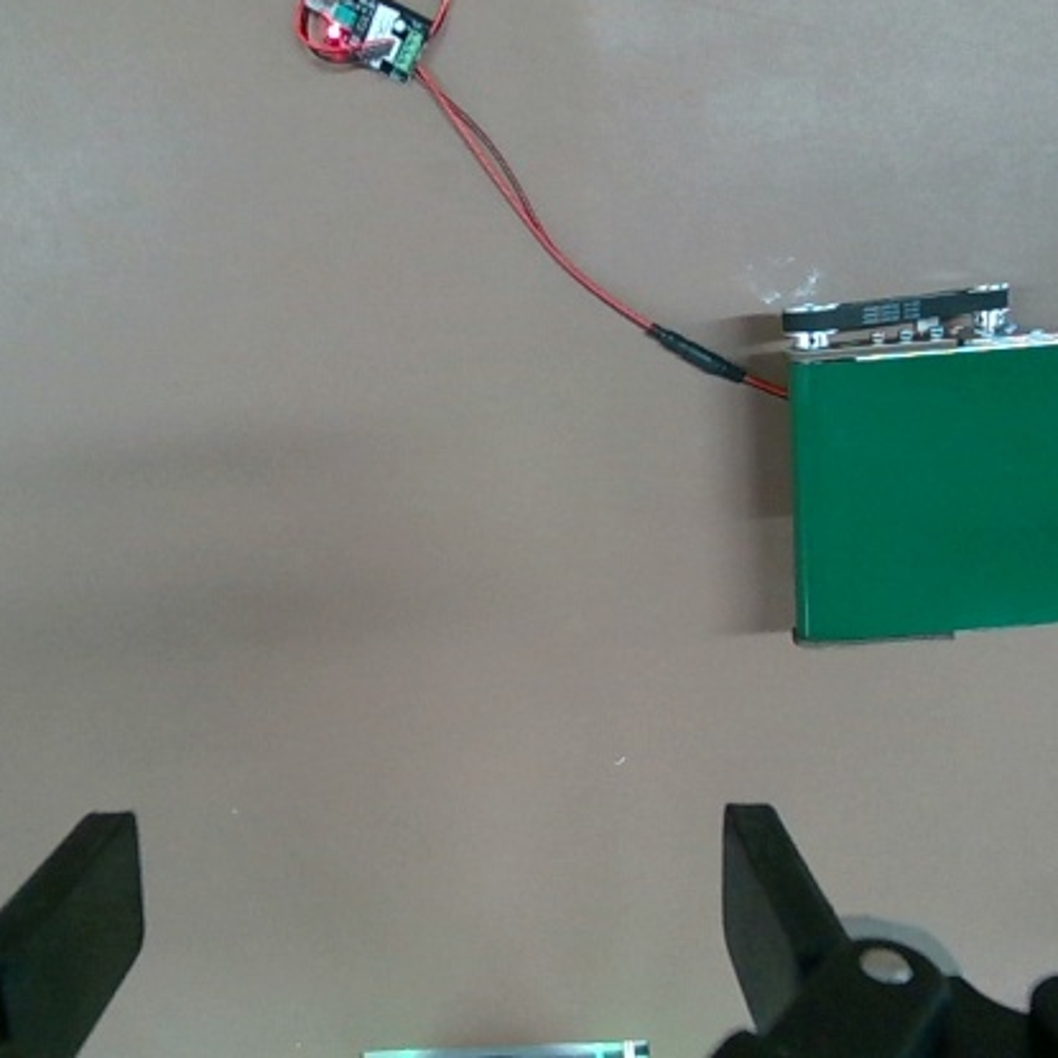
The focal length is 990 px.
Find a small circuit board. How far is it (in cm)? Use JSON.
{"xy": [370, 19], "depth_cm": 51.6}
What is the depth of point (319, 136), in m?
0.540
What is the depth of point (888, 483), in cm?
50.0
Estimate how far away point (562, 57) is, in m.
0.527
